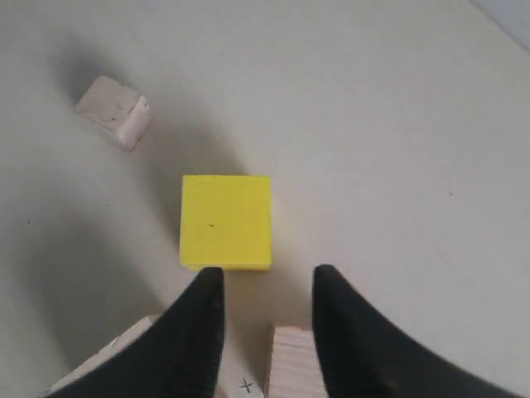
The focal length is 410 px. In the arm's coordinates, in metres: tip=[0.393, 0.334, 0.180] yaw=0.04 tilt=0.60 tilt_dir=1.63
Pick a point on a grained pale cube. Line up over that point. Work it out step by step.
Grained pale cube: at (111, 104)
Going straight down, the gripper lands at: (263, 288)
Error right in the image: about -0.123 m
Error up in the image: about 0.139 m
Image right, in the arm's axes = (cos(yaw), sin(yaw)) = (cos(0.04), sin(0.04)) = (0.999, 0.040)
Image up, in the arm's axes = (-sin(yaw), cos(yaw)) = (-0.040, 0.999)
Move = error right * image right + error up * image up = -0.123 * (0.999, 0.040) + 0.139 * (-0.040, 0.999) = (-0.128, 0.134) m
Target = tip + move = (0.393, 0.334) + (-0.128, 0.134) = (0.265, 0.468) m
Distance to move = sqrt((-0.128)^2 + 0.134^2) = 0.185 m
Already lined up (within 0.02 m)? 0.185 >= 0.02, so no
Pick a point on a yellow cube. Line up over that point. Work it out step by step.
Yellow cube: at (225, 220)
Going straight down, the gripper lands at: (263, 288)
Error right in the image: about -0.026 m
Error up in the image: about 0.044 m
Image right, in the arm's axes = (cos(yaw), sin(yaw)) = (cos(0.04), sin(0.04)) = (0.999, 0.040)
Image up, in the arm's axes = (-sin(yaw), cos(yaw)) = (-0.040, 0.999)
Move = error right * image right + error up * image up = -0.026 * (0.999, 0.040) + 0.044 * (-0.040, 0.999) = (-0.028, 0.043) m
Target = tip + move = (0.393, 0.334) + (-0.028, 0.043) = (0.365, 0.377) m
Distance to move = sqrt((-0.028)^2 + 0.043^2) = 0.051 m
Already lined up (within 0.02 m)? 0.051 >= 0.02, so no
